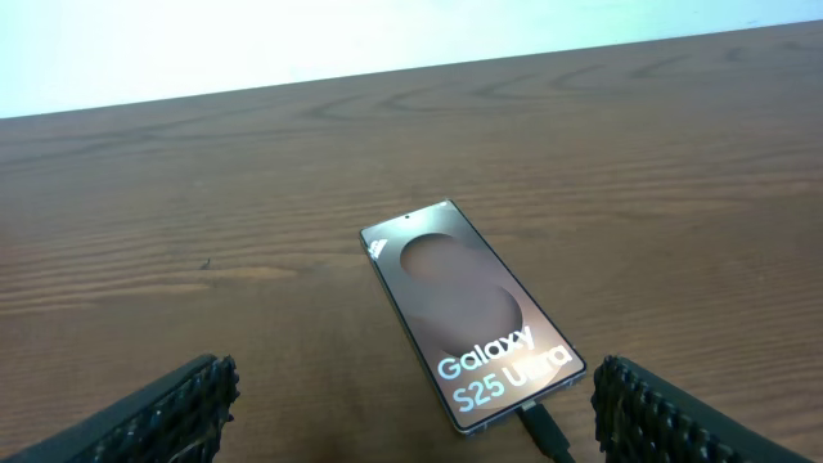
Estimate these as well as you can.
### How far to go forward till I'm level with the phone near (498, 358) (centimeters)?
10 cm

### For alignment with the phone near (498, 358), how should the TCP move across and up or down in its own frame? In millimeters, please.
46 mm to the right, 89 mm down

